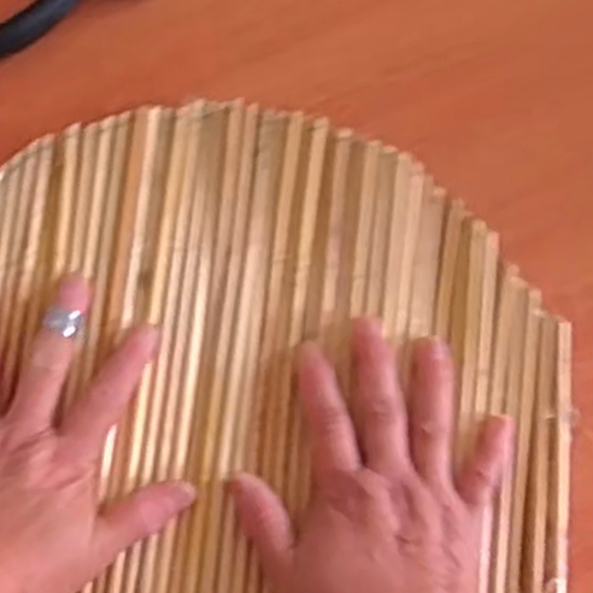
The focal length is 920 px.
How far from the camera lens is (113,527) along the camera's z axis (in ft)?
1.347

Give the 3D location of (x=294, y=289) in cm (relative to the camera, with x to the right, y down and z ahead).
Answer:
(-0.1, -0.3, 47.2)

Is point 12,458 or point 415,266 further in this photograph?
point 415,266

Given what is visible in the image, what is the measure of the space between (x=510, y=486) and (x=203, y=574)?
0.158 metres

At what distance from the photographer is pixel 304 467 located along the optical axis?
0.450m

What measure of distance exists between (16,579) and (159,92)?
26.6 cm

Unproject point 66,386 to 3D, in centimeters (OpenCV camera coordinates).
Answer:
(-11.2, 4.4, 44.4)

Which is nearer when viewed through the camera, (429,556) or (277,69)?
(429,556)

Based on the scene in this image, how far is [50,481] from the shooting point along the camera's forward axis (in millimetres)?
405

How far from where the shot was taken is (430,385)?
45.4cm

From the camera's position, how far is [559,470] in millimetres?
461

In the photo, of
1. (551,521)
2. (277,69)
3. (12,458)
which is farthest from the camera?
(277,69)

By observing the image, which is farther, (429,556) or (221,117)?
(221,117)

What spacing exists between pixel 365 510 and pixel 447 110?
0.744ft

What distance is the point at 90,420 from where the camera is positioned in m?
0.432

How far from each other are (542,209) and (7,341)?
0.956 feet

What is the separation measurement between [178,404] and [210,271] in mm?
70

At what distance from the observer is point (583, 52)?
20.78 inches

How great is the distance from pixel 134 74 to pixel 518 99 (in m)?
0.208

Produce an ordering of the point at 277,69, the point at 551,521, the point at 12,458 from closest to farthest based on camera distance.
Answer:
the point at 12,458 < the point at 551,521 < the point at 277,69

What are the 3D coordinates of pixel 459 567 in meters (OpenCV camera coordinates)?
(0.074, 0.123, 0.414)

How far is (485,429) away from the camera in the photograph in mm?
458

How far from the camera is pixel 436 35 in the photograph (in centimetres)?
52.1
